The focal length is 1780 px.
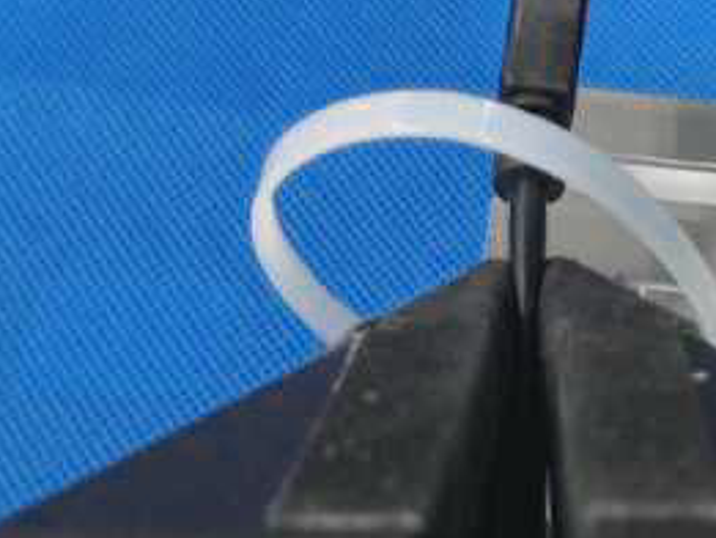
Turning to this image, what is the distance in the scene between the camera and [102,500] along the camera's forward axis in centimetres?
9.4

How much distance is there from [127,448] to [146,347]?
14mm

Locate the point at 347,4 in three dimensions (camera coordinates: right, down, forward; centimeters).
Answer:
(-0.2, -3.7, 25.2)

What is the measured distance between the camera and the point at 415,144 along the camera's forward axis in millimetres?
238

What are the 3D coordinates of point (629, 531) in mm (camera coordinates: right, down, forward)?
(13, 13, 87)

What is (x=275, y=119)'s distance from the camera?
24.2 cm

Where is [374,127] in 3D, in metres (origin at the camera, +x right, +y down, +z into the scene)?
(0.001, -0.012, 0.154)

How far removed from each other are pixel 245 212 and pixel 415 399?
0.124 meters

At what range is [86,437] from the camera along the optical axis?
218mm

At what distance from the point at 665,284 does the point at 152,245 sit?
0.072 meters

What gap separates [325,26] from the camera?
25.0 cm

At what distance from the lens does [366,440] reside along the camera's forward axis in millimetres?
104

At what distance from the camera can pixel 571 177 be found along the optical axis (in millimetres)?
160

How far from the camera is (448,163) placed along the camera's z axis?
0.236 meters

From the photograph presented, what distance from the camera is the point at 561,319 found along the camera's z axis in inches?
5.24

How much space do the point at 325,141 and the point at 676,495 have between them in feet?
0.208
